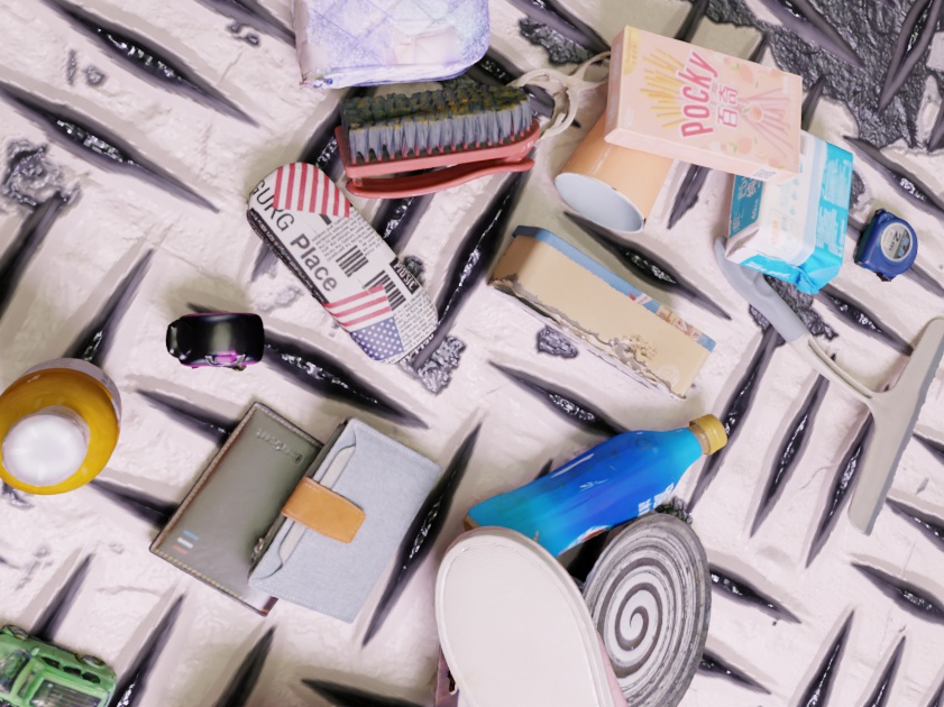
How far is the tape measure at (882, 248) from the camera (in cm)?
93.2
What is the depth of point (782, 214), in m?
0.824
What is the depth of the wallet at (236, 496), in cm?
72.3
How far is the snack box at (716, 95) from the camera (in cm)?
78.1
